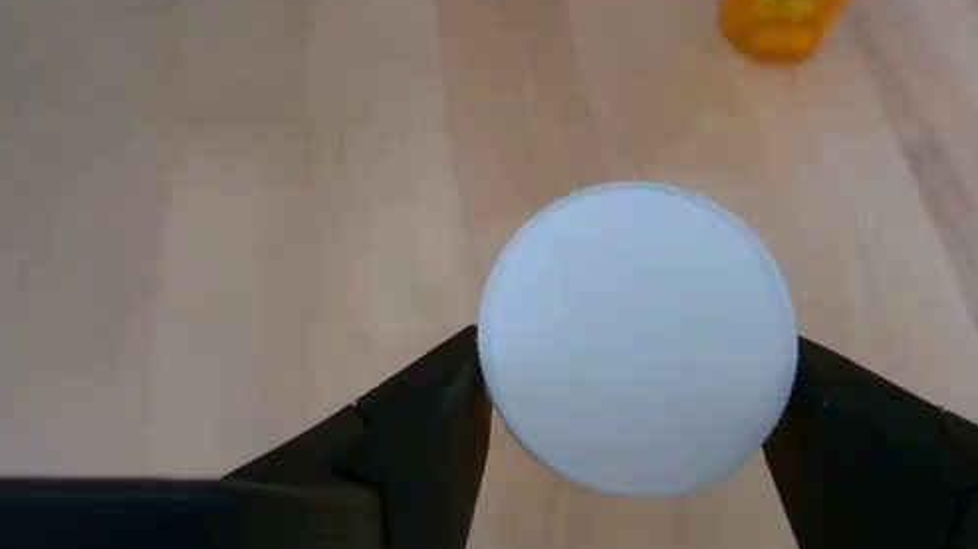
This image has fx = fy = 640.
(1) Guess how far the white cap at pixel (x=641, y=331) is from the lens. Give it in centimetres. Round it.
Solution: 9 centimetres
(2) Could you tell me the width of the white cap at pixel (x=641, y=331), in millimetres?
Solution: 44 millimetres
